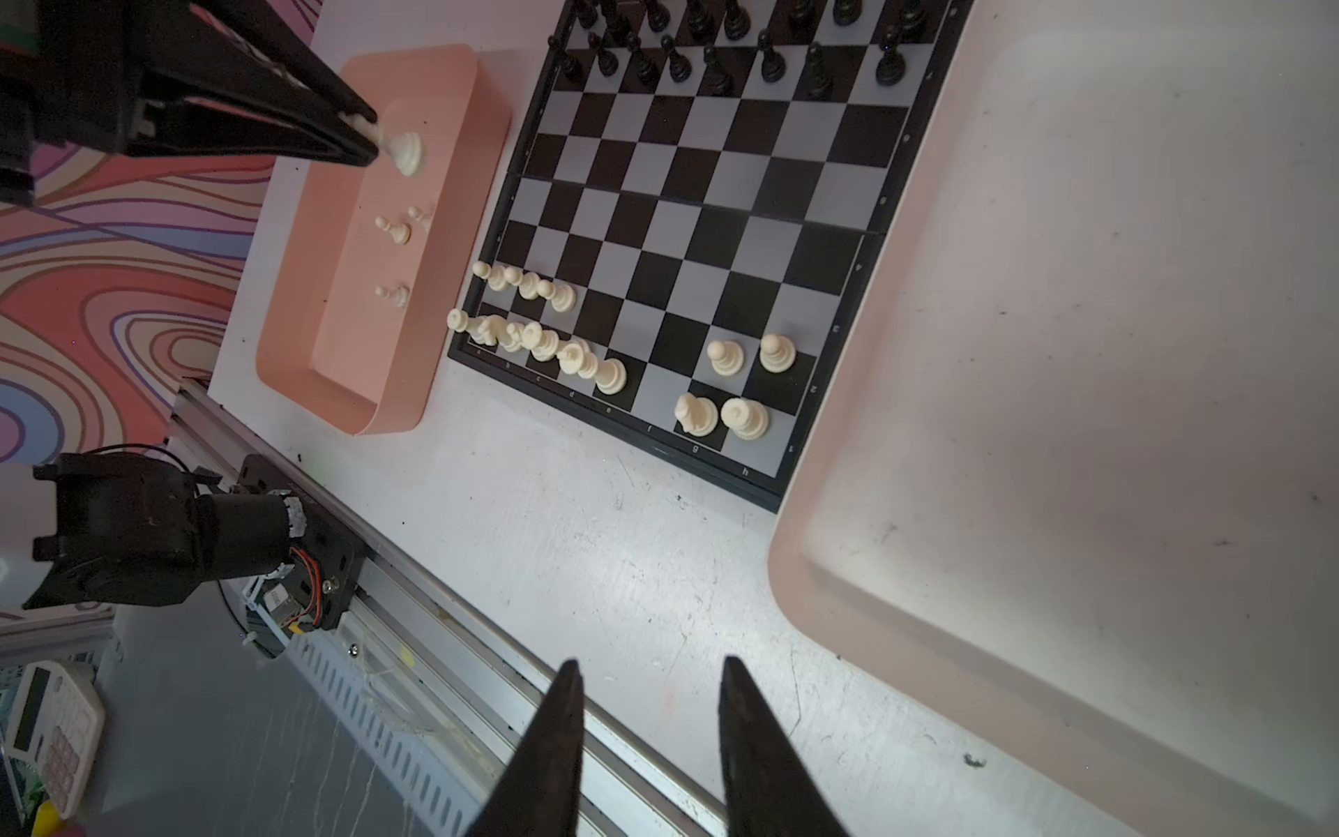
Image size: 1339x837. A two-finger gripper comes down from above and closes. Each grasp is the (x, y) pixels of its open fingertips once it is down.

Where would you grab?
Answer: [[759, 338], [801, 368]]

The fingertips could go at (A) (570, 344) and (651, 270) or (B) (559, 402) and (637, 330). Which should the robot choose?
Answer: B

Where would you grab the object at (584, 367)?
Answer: [[571, 412], [618, 320]]

